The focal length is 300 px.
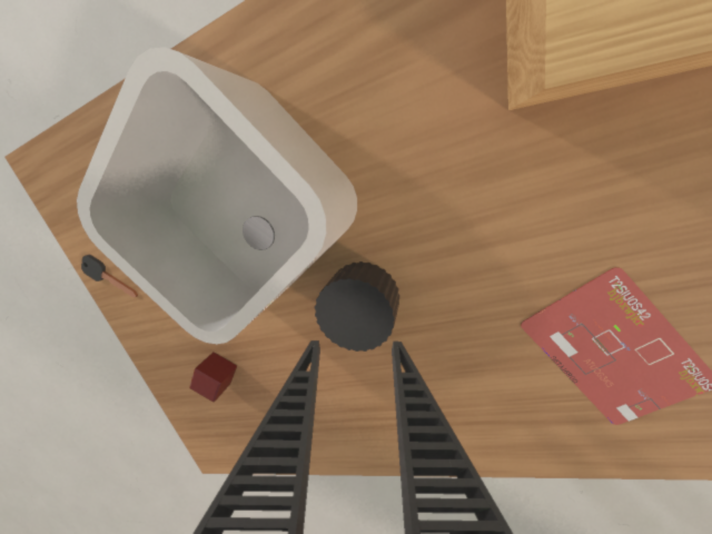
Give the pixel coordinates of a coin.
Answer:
[258,233]

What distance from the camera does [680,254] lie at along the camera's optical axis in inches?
5.36

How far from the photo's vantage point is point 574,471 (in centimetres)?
19.1

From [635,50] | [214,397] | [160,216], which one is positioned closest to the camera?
[635,50]

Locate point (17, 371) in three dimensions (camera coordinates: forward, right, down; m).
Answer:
(0.318, -0.365, 0.112)

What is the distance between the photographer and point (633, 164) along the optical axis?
0.129 m

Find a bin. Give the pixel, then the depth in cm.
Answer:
(204, 191), 18.2 cm

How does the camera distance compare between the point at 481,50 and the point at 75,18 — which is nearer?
the point at 481,50

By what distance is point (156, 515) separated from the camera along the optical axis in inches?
14.12

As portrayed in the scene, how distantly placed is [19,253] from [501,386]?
389 mm

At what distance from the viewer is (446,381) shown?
0.626 feet

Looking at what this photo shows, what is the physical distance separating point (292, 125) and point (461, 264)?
11.4cm

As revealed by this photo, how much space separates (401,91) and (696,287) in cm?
16.7

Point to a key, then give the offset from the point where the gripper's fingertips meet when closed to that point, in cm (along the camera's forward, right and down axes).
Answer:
(100, 274), offset (9.8, -19.8, -2.9)

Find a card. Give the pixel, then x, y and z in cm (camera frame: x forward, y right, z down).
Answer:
(619, 348), at (15.7, 14.0, 4.3)

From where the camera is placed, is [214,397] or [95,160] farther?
[214,397]

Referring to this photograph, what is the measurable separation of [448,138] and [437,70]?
2.9cm

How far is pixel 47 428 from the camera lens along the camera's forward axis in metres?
0.348

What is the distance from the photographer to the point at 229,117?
11.1 cm

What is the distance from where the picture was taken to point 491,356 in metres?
0.177

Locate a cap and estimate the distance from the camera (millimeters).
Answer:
[358, 306], 156 millimeters

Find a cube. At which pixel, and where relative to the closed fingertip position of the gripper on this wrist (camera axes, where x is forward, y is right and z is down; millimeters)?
[213,376], offset (83, -104, 45)

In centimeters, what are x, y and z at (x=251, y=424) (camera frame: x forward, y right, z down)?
(25.4, -8.9, 13.5)
